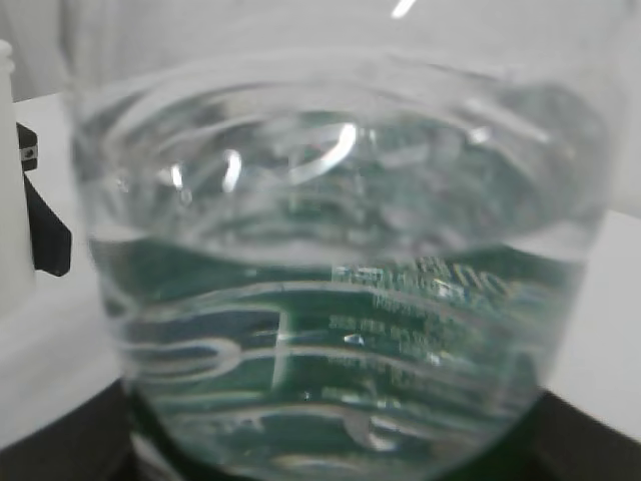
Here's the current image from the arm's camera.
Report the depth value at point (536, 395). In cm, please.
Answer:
~8.2 centimeters
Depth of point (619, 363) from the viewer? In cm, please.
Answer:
~31.6 centimeters
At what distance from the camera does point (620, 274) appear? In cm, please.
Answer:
~39.3 centimeters
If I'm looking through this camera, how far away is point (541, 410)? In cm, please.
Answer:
~7.6 centimeters
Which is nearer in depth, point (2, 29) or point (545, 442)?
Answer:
point (545, 442)
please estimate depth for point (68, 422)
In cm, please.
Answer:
~7.2 centimeters
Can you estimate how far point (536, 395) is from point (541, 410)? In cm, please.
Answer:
~0.7 centimeters
